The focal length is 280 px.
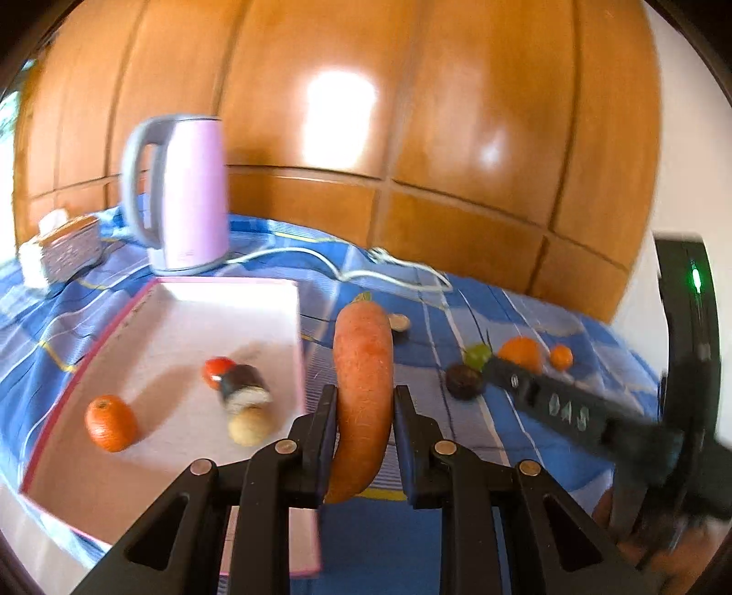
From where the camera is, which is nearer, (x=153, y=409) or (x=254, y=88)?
(x=153, y=409)

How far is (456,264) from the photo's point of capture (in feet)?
1.897

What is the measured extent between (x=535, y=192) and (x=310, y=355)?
57.2 centimetres

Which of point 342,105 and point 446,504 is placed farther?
point 342,105

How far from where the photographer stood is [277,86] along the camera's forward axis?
0.400 metres

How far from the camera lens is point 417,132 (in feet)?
1.471

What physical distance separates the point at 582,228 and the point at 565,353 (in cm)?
40.2

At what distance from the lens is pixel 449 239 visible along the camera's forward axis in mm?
552

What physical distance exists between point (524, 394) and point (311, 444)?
0.305ft

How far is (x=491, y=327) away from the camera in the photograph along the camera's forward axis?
0.405 meters

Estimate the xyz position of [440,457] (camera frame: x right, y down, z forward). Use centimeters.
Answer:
(2.3, 4.1, 7.3)

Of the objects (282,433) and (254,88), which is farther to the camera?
(254,88)

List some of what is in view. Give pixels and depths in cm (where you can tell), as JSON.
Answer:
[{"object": "pink-rimmed tray", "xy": [300, 321]}, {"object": "large orange", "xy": [522, 353], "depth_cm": 16.9}, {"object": "green fruit", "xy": [477, 355], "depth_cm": 29.5}, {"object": "dark round fruit", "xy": [465, 380], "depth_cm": 25.2}, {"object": "red fruit", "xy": [217, 371], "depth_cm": 18.4}, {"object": "carrot", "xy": [363, 394], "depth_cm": 10.8}]

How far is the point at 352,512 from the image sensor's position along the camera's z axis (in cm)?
14.0

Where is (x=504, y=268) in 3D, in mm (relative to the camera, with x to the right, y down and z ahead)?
(320, -113, 576)

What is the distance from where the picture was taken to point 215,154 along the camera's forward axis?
12.44 inches

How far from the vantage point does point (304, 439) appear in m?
0.083

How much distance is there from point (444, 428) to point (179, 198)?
422mm
